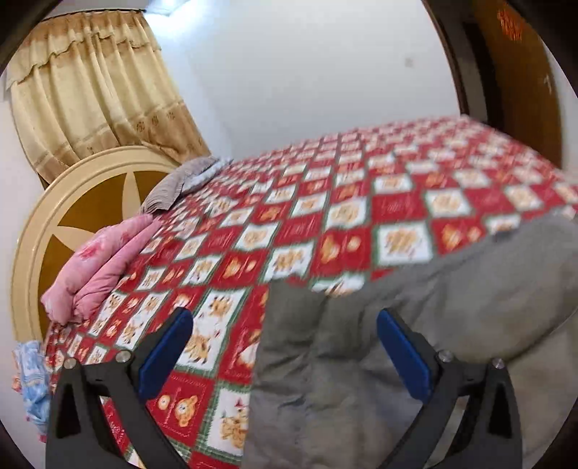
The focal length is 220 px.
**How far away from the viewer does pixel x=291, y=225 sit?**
44.5 cm

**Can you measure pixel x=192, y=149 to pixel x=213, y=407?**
180.1 cm

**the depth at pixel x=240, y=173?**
104.1 cm

